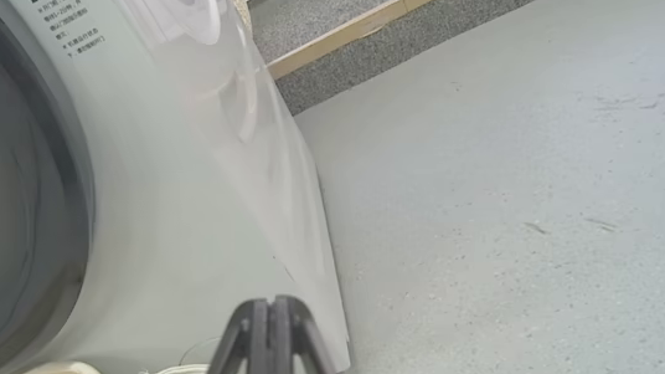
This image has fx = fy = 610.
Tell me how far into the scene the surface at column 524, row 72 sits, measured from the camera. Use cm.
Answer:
98.7 cm
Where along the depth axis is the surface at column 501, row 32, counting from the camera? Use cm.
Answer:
110.0 cm
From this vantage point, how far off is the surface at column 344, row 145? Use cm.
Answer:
104.6 cm
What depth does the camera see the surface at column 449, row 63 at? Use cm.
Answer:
110.0 cm
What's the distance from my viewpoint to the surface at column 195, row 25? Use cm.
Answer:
57.8 cm
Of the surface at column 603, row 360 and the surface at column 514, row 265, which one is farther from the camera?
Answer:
the surface at column 514, row 265
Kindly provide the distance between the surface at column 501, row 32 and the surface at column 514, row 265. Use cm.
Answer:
53.5 cm
